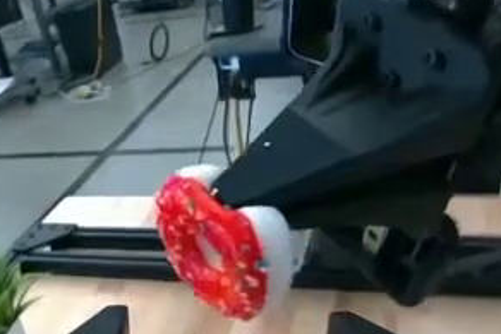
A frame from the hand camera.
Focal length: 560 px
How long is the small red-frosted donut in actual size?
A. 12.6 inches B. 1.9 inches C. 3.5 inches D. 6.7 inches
B.
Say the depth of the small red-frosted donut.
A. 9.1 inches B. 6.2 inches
B.
